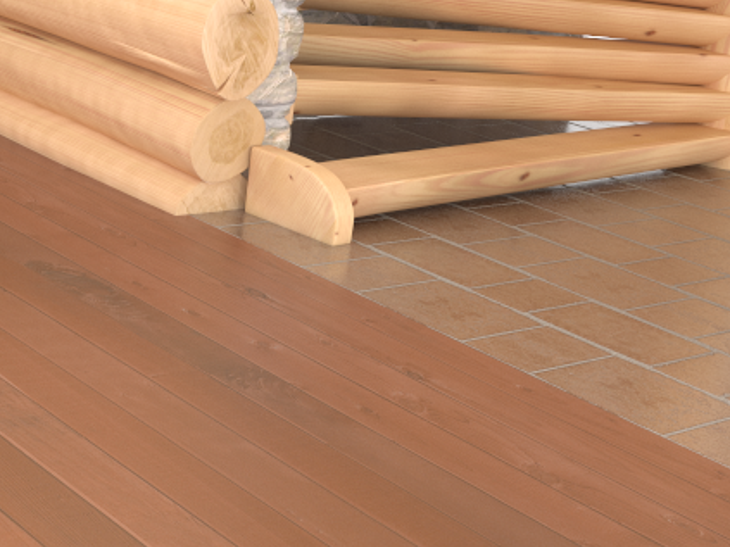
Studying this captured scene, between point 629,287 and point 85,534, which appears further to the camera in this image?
point 629,287

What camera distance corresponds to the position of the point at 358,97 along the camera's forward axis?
22.0 feet

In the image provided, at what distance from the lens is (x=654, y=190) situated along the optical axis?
750 centimetres

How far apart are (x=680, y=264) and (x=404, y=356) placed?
1851 millimetres

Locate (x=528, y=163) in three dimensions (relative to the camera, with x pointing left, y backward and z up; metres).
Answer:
(-0.70, -6.82, 0.47)

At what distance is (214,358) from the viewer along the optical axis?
15.1 ft

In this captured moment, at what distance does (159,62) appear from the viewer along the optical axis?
6.10m

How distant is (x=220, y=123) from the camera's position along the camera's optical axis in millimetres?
6027

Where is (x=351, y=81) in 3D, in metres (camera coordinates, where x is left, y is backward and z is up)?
(0.07, -6.64, 0.81)

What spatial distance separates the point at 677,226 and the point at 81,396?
11.4ft

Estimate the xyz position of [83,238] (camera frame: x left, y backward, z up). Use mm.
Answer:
(1035, -5599, 130)

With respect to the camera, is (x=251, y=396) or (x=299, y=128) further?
(x=299, y=128)

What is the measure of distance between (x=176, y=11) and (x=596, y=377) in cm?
220

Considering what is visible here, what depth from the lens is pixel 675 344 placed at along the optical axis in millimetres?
5315

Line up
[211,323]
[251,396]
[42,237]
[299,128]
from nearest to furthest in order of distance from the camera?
[251,396], [211,323], [42,237], [299,128]

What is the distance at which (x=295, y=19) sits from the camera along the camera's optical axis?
619cm

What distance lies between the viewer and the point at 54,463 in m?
3.76

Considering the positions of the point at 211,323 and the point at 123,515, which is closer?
the point at 123,515

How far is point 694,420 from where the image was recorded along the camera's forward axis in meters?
4.65

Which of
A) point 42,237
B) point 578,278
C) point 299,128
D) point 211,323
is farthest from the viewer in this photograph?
point 299,128

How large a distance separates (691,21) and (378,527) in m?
4.92

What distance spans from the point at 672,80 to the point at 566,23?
0.62 meters

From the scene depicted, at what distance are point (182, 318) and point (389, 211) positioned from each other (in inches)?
65.0
